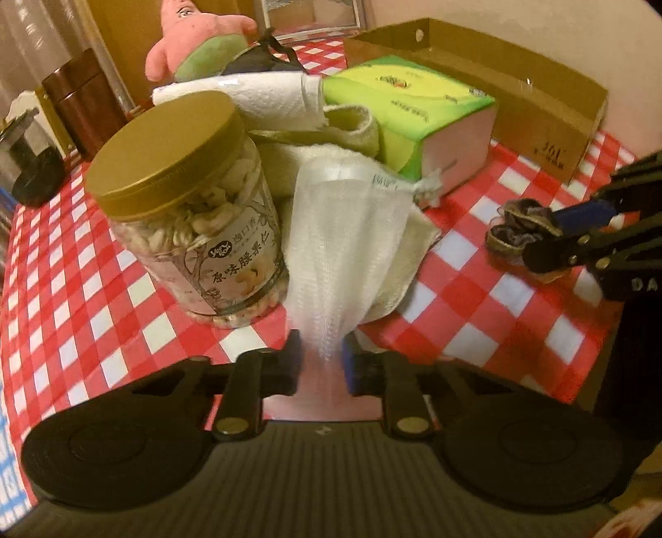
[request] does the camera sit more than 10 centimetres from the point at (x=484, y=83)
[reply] yes
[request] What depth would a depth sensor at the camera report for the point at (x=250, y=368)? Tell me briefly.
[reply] 8.8 centimetres or so.
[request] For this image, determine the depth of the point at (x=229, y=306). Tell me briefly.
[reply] About 19.1 centimetres.
